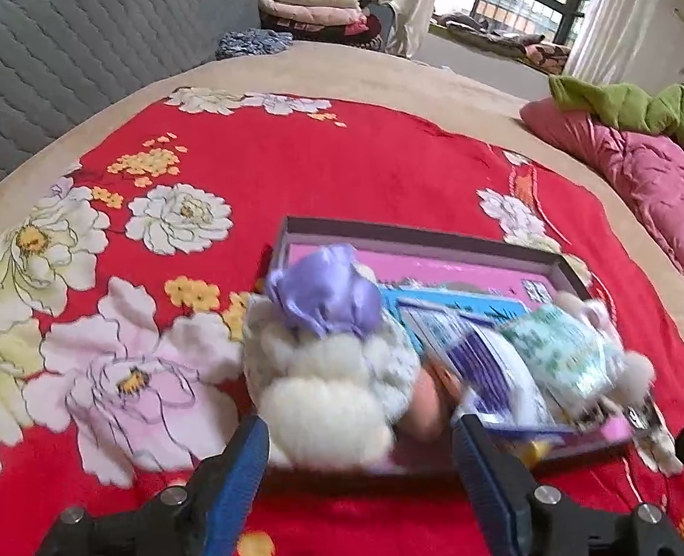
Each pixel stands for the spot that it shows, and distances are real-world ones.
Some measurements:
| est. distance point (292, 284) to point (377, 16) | 102.3 inches |
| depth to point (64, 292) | 9.2 inches |
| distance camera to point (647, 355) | 12.4 inches |
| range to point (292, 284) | 6.6 inches |
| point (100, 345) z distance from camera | 8.6 inches |
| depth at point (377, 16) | 80.4 inches |
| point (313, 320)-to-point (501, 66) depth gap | 86.7 inches |
